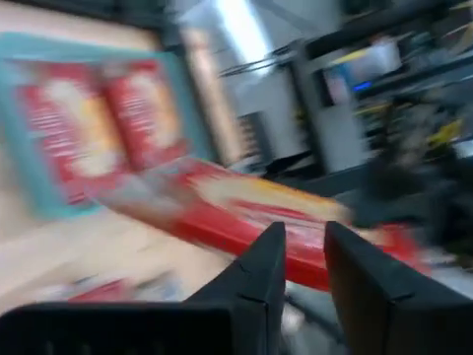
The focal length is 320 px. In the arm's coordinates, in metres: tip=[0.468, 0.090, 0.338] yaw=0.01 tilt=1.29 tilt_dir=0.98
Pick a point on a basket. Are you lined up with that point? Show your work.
Basket: pixel (7, 109)
Spot straight below the gripper: left of the picture
Error right in the picture ~ -0.021 m, after correcting for the viewing angle (in raw pixels, the point is right of the landing spot)
Error up in the picture ~ 0.172 m
Picture right, in the arm's axes = (cos(yaw), sin(yaw)) = (cos(0.01), sin(0.01)) = (1.000, 0.010)
Picture up, in the arm's axes = (-sin(yaw), cos(yaw)) = (-0.010, 1.000)
Move = error right * picture right + error up * picture up = -0.021 * (1.000, 0.010) + 0.172 * (-0.010, 1.000) = (-0.023, 0.172) m
Goal = tip + move = (0.468, 0.090) + (-0.023, 0.172) = (0.445, 0.262) m
Length of the move = sqrt((-0.023)**2 + 0.172**2) = 0.174 m
Lined up (within 0.02 m)? 0.174 >= 0.02, so no
